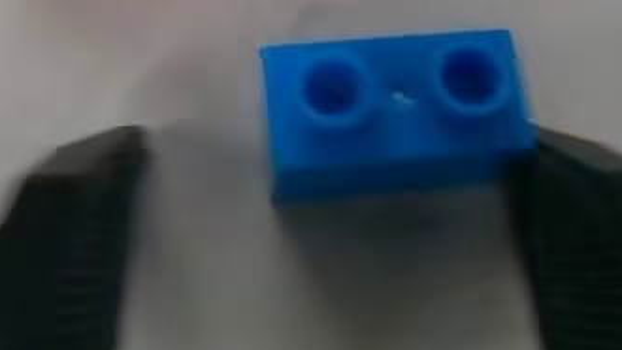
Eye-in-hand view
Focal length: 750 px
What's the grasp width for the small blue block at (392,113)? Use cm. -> 2.1 centimetres.
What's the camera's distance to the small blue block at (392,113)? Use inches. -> 3.7 inches.
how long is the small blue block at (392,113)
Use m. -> 0.033 metres.
